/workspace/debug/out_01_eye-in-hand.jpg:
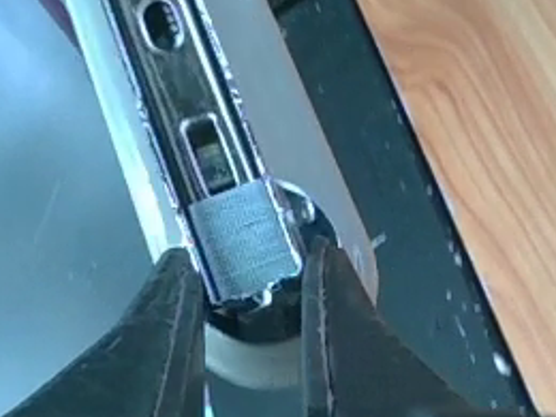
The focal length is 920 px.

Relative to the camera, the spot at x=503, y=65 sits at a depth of 13.9 inches.
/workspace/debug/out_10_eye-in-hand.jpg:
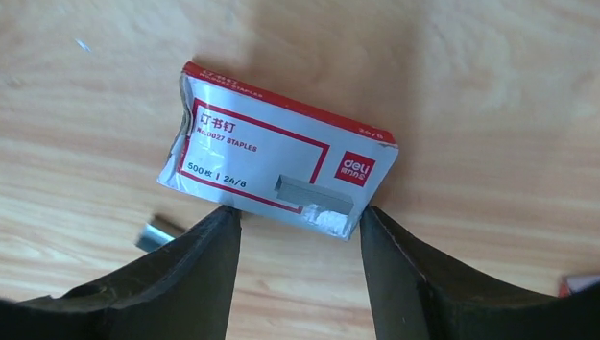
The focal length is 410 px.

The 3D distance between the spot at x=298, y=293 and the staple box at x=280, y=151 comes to 2.8 inches.
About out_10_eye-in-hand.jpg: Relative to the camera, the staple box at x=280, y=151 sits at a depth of 5.0 inches.
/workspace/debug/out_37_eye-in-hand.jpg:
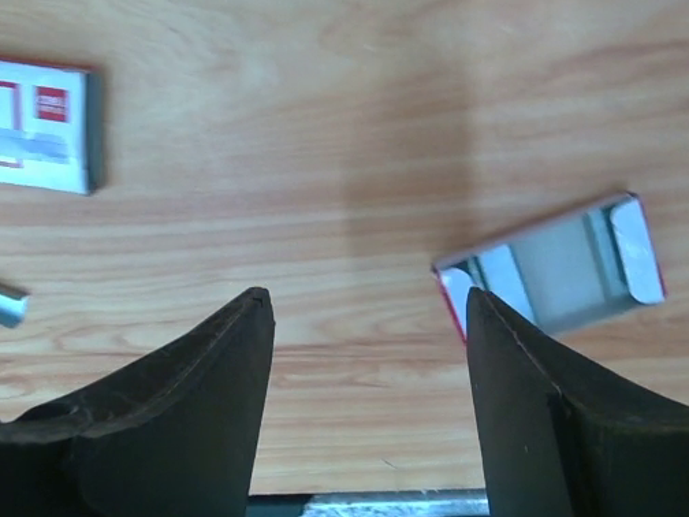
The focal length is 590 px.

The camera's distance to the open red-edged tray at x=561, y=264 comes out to 7.7 inches.
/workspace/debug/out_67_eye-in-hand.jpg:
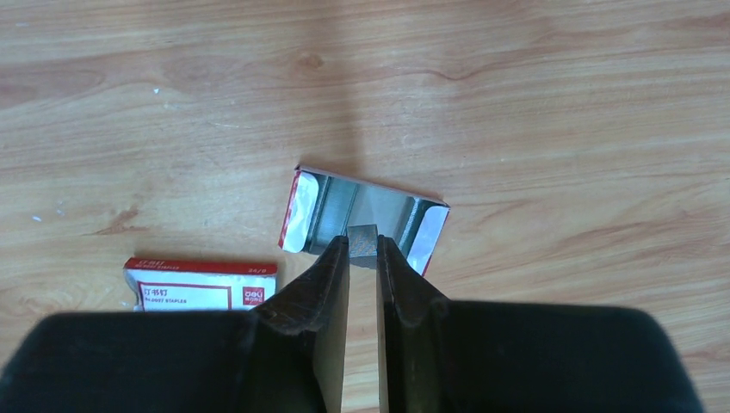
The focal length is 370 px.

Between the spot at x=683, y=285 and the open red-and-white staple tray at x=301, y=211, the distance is 8.3 inches.
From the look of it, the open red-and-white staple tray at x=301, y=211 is 6.2 inches from the camera.
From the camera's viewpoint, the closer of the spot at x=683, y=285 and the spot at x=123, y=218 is the spot at x=123, y=218.
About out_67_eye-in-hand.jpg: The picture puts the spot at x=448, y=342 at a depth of 1.3 inches.
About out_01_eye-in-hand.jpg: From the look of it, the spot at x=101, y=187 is 18.6 inches from the camera.
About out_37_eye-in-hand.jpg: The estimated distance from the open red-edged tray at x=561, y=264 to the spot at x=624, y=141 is 1.8 inches.
